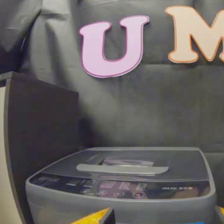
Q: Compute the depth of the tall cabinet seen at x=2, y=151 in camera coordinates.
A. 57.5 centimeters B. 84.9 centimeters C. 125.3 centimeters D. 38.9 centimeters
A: D.
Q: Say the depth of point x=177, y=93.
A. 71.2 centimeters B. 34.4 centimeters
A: A.
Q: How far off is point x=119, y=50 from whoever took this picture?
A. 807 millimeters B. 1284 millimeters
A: A.
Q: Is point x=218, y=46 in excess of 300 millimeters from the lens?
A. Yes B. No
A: A.
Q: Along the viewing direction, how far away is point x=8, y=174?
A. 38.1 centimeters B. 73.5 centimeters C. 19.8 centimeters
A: A.
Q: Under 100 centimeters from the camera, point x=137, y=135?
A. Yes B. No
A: A.
